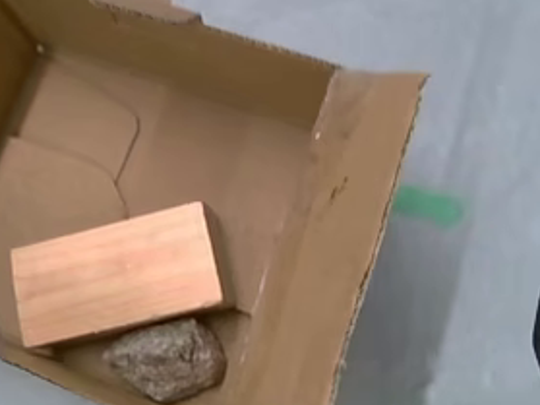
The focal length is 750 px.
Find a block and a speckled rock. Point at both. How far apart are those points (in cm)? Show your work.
Block: at (146, 268), depth ≈ 43.7 cm
Speckled rock: at (173, 359), depth ≈ 43.0 cm
Gap in the image plane ≈ 5.4 cm
Depth gap = 43.7 − 43.0 = 0.7 cm
Straight-line distance = √(gap in the image plane² + depth gap²) = √(5.4² + 0.7²) = 5.4 cm
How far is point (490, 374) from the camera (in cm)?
43.1
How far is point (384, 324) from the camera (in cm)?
44.8
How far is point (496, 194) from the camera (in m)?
0.463
